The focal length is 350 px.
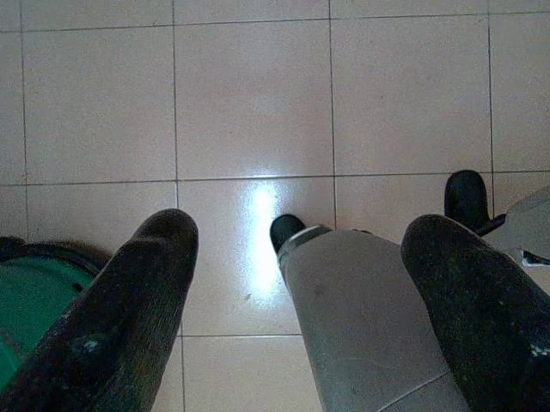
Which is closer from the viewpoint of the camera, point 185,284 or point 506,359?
point 506,359

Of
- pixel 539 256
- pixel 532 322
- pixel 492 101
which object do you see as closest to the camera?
pixel 532 322

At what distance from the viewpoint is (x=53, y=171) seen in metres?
0.621

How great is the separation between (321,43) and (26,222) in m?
0.635

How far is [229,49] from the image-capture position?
1.996ft

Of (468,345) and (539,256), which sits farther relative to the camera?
(539,256)

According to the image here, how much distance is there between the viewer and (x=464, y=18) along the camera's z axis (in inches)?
23.52

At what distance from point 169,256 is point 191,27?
63.6cm

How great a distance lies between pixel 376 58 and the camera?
603 millimetres

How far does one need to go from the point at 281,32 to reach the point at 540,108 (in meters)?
0.481

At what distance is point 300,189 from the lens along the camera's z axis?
626 millimetres

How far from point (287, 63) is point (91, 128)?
371mm

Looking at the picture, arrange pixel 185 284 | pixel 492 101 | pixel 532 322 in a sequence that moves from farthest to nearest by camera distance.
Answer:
pixel 492 101
pixel 185 284
pixel 532 322

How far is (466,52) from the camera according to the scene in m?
0.600

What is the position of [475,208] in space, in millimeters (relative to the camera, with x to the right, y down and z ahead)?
(346, 7, 595)

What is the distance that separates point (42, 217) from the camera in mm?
636

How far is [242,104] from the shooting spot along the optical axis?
0.611 meters

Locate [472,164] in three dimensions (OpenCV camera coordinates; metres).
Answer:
(0.349, -0.071, 0.611)

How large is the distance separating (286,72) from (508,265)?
59.2 cm

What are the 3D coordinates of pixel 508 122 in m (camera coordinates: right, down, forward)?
(0.413, -0.146, 0.608)

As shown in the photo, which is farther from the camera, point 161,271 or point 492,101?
point 492,101

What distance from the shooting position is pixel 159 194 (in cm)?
62.6

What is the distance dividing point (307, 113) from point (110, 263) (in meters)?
0.571
